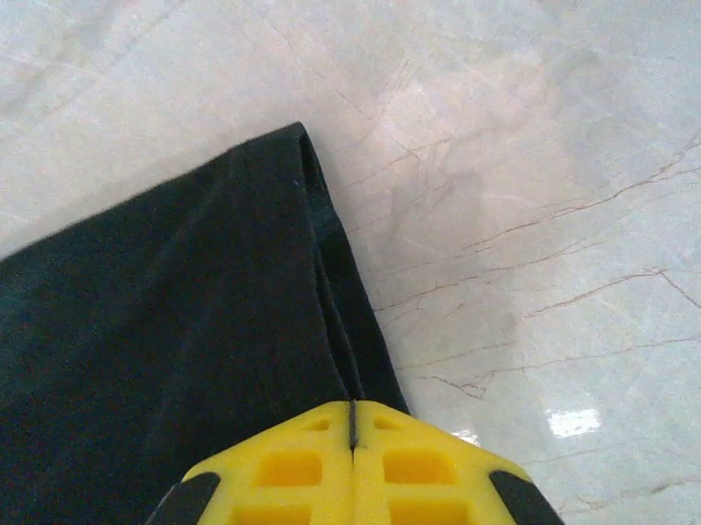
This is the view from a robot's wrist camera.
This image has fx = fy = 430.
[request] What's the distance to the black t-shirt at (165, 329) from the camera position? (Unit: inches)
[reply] It's about 6.0 in away.
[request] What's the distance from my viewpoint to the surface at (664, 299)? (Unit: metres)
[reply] Looks like 0.124 m.
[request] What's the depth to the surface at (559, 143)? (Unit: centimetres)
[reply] That's 12.4 cm.
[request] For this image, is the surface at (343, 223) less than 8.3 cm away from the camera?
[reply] no
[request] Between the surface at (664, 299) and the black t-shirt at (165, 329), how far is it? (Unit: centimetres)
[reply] The distance is about 16.0 cm.
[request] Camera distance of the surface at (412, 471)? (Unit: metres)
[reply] 0.071 m or so.
